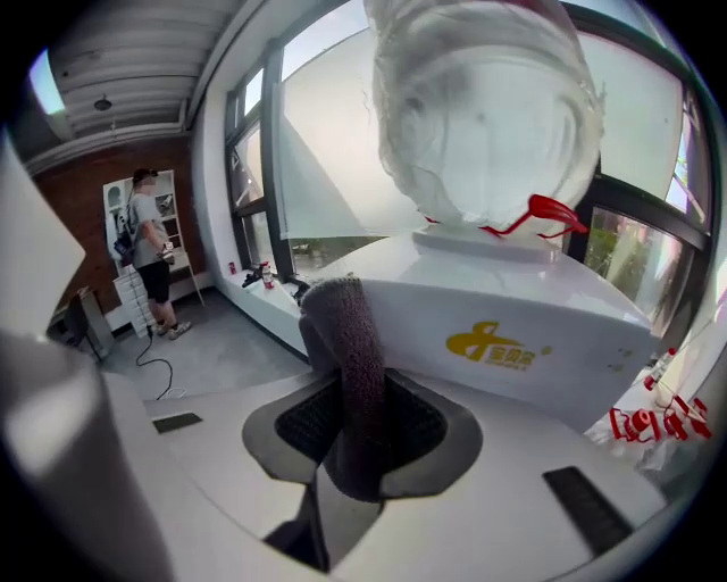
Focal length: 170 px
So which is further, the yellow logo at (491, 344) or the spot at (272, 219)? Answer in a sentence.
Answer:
The spot at (272, 219) is deeper.
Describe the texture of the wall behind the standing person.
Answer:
Reddish-brown brick
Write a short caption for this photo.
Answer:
White machine by large windows
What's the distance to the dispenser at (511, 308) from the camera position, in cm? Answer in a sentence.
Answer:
It's about 8.0 cm away.
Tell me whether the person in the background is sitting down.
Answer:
No, the person is standing.
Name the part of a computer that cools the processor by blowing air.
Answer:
The fan
